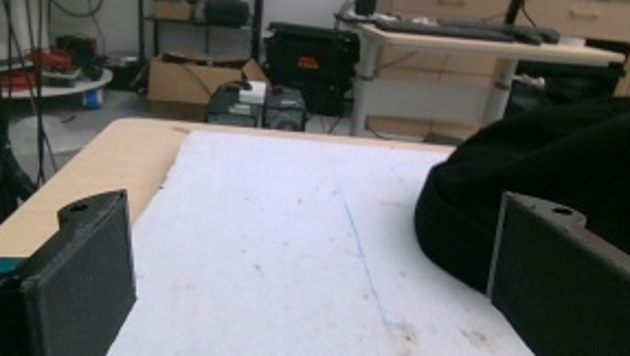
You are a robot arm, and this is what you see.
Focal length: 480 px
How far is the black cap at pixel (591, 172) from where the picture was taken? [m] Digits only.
0.25
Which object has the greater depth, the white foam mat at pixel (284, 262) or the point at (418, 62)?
point at (418, 62)
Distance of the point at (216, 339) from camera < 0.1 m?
Nope
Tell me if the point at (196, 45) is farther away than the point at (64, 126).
Yep
